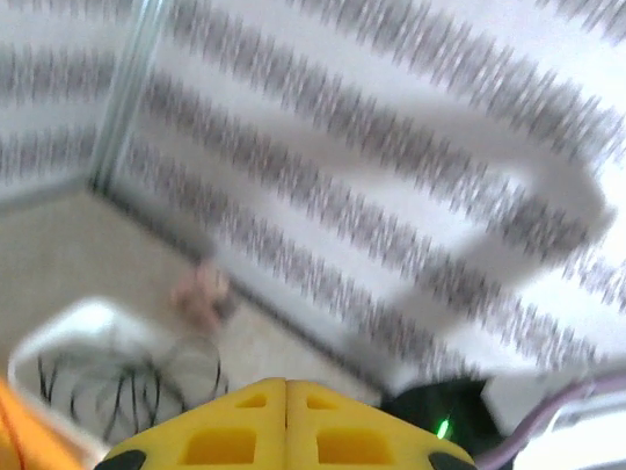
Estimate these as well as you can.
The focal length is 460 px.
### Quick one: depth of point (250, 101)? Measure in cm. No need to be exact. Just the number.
72

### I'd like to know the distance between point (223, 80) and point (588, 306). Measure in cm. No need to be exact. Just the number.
64

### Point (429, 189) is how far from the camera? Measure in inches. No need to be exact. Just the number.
27

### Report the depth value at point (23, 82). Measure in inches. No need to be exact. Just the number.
24

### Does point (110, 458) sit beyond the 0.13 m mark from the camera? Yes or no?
No

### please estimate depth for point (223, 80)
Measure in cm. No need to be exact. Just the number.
73

